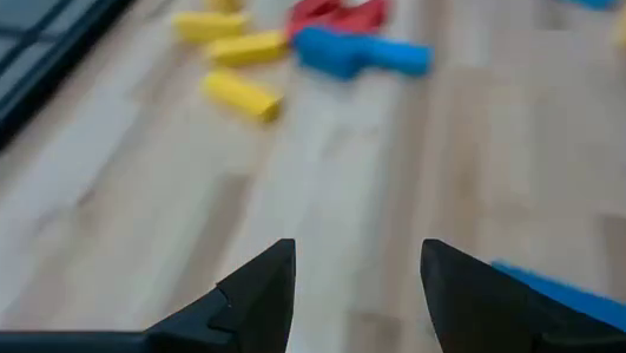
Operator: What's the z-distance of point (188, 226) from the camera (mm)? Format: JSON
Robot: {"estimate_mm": 293}
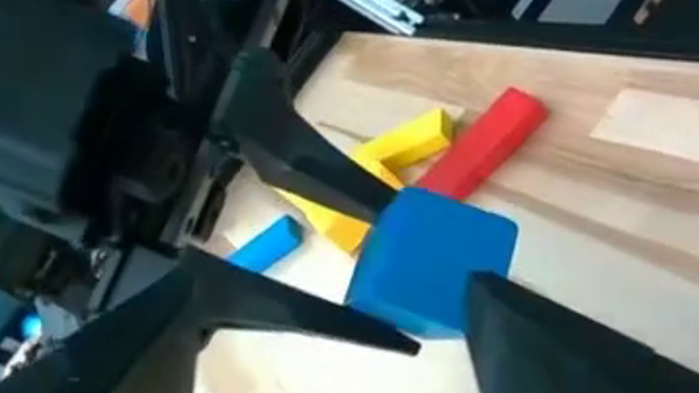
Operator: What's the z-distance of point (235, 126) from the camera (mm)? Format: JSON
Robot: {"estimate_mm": 187}
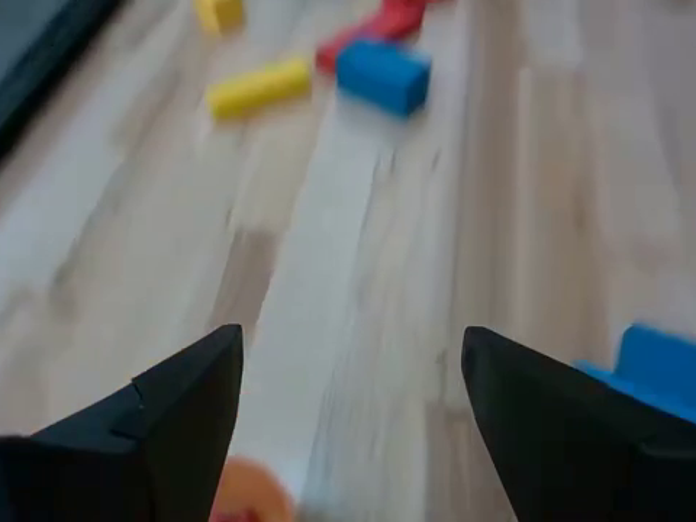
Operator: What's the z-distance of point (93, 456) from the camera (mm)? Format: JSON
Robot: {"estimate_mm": 44}
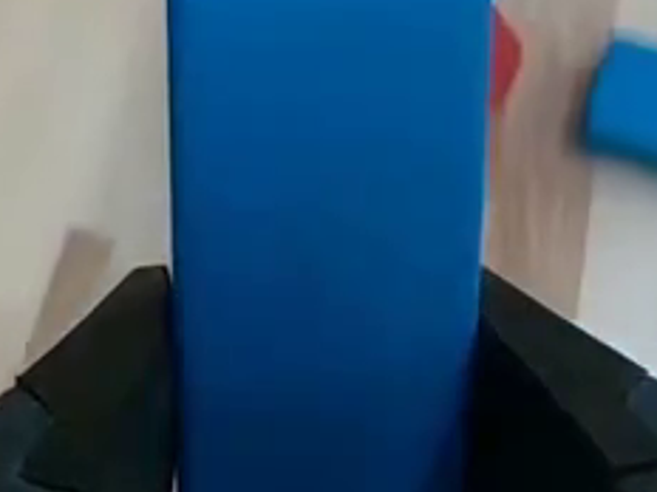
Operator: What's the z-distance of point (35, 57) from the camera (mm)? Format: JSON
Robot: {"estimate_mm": 268}
